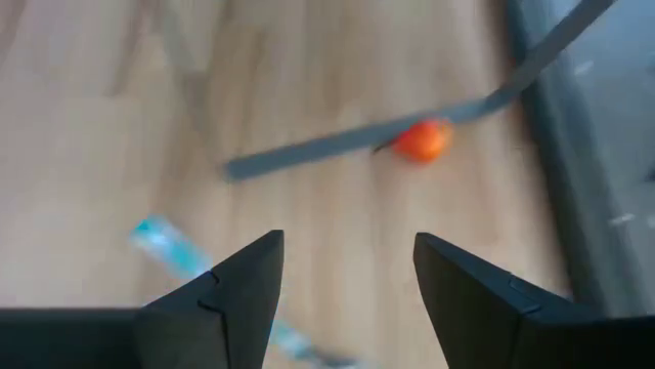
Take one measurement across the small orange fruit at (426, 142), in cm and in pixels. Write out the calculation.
Real span ≈ 2.6 cm
Endpoints: (415, 125), (436, 157)
Span in pixels = √((436 - 415)² + (157 - 125)²) = 38 px
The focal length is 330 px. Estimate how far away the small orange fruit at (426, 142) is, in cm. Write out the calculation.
Distance from the camera = focal length · real span / span in pixels = 330 · 2.6 / 38 = 22.6 cm
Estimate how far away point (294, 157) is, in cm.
22.9
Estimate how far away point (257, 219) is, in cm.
21.1
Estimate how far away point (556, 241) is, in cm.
23.7
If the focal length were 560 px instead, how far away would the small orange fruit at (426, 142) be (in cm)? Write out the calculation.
Distance from the camera = focal length · real span / span in pixels = 560 · 2.6 / 38 = 38.3 cm
